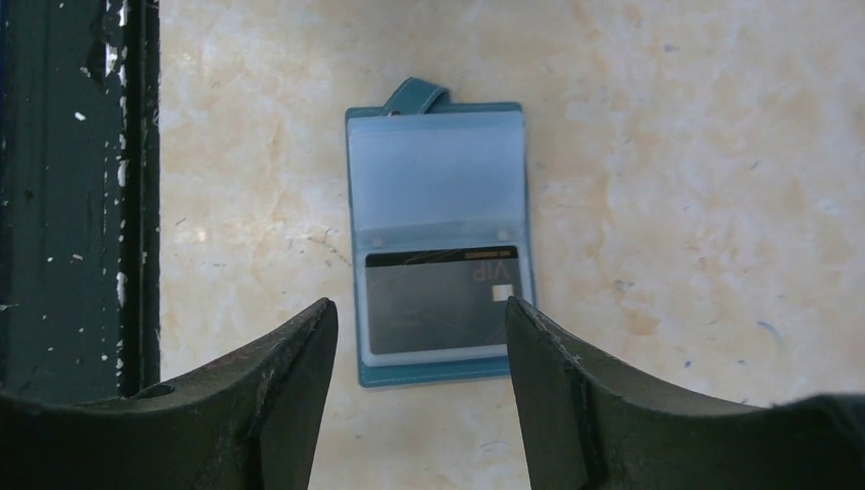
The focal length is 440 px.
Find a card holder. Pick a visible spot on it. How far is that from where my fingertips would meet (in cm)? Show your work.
Where the fingertips would meet: at (421, 309), depth ≈ 14.9 cm
Card holder: at (437, 150), depth ≈ 23.7 cm
Ahead = object depth − fingertip depth = 23.7 − 14.9 = 8.8 cm
Right of the fingertips ≈ 0.6 cm
Down from the fingertips ≈ -7.3 cm
Total distance = √(ahead² + right² + down²) = √(8.8² + 0.6² + (-7.3)²) = 11.4 cm
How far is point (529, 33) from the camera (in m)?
0.271
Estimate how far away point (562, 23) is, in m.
0.273
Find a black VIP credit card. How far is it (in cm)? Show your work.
Location: (440, 291)
Opposite edges: (367, 305), (520, 295)
Size in the image = √((520 − 367)² + (305 − 295)²) = 153 px
Actual size ≈ 8.4 cm
Depth = focal length × actual size ÷ size in the image = 440 × 8.4 ÷ 153 = 24.2 cm
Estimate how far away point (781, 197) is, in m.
0.278
